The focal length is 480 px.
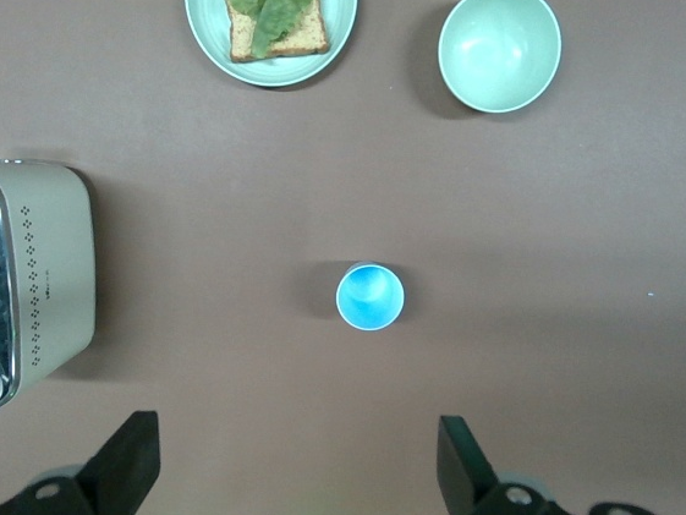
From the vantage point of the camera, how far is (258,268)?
2.038 feet

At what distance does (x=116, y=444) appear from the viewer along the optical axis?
0.126 metres

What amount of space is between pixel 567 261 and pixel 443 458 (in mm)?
551

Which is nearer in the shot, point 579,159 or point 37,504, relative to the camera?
point 37,504

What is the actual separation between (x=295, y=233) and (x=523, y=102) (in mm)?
313

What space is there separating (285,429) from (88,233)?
0.370 metres

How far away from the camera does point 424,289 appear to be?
62.9cm

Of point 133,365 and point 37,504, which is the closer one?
point 37,504

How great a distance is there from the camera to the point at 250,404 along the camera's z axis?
0.653m

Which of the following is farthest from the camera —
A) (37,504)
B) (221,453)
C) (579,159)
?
(221,453)

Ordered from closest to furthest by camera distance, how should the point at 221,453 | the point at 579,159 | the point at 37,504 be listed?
the point at 37,504
the point at 579,159
the point at 221,453

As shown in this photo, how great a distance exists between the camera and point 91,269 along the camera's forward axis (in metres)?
0.588

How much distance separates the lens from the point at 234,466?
26.32 inches

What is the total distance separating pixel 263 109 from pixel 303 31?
0.103m

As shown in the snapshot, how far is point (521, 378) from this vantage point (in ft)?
2.141

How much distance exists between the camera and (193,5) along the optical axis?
55.0cm

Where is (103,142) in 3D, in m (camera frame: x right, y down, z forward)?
(-0.304, -0.146, 0.590)

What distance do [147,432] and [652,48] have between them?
27.25 inches

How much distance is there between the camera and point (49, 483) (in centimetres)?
10.7

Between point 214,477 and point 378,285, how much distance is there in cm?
36.9

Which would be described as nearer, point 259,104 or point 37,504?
point 37,504

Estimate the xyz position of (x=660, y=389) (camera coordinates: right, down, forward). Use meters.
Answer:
(0.438, 0.182, 0.658)

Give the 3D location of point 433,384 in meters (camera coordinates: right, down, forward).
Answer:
(0.124, 0.175, 0.652)
